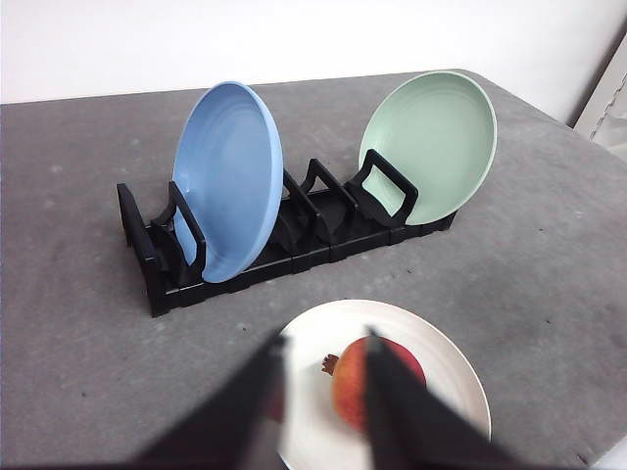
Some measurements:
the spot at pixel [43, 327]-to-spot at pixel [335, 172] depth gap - 279 millimetres
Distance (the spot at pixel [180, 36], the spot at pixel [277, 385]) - 786 millimetres
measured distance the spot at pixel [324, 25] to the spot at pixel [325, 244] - 556 millimetres
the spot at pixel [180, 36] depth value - 751 millimetres
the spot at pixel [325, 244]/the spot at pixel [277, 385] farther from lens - The spot at pixel [325, 244]
